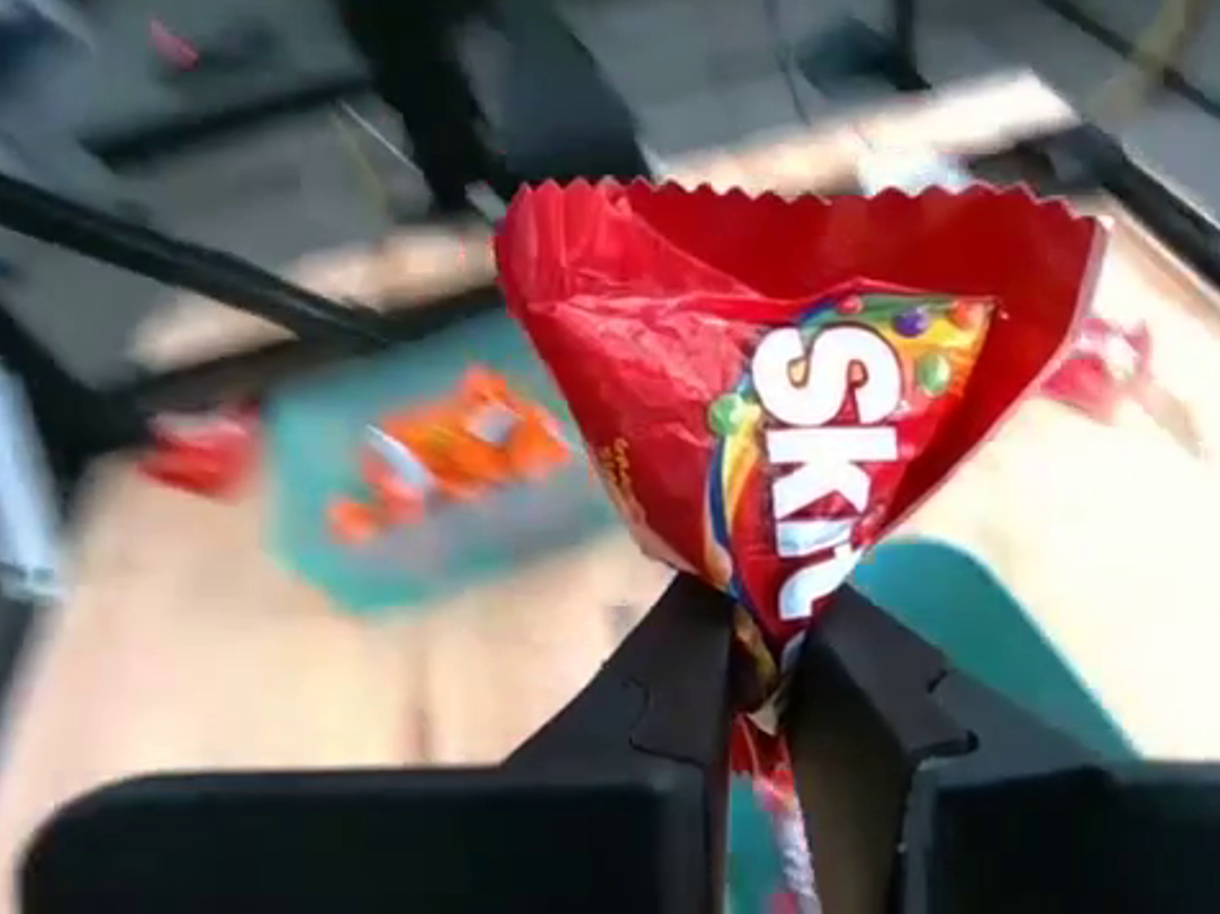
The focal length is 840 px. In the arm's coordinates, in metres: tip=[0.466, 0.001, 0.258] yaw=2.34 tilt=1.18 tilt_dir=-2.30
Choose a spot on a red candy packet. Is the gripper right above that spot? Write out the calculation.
Red candy packet: pixel (800, 376)
Spot straight below the gripper: (767, 593)
Error right in the image ≈ 0.008 m
Error up in the image ≈ 0.006 m
Image right, in the arm's axes = (cos(yaw), sin(yaw)) = (cos(2.34), sin(2.34)) = (-0.696, 0.718)
Image up, in the arm's axes = (-sin(yaw), cos(yaw)) = (-0.718, -0.696)
Move = error right × image right + error up × image up = 0.008 × (-0.696, 0.718) + 0.006 × (-0.718, -0.696) = (-0.010, 0.002) m
Target = tip + move = (0.466, 0.001) + (-0.010, 0.002) = (0.456, 0.003) m
Length of the move = √((-0.010)² + 0.002²) = 0.010 m
Lined up (within 0.02 m)? 0.010 < 0.02, so yes
